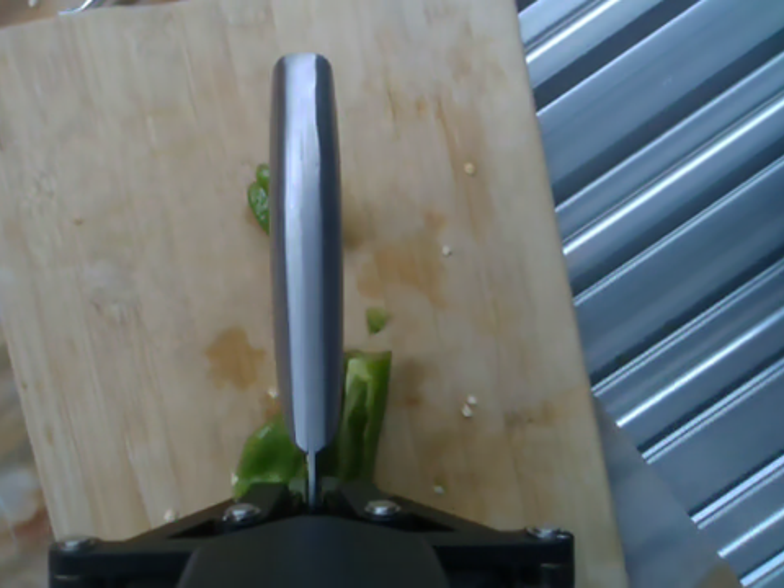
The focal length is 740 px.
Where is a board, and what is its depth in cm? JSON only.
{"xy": [110, 105], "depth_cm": 30.3}
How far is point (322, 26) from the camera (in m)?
0.302
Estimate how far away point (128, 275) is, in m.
0.308
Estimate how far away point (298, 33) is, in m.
0.302
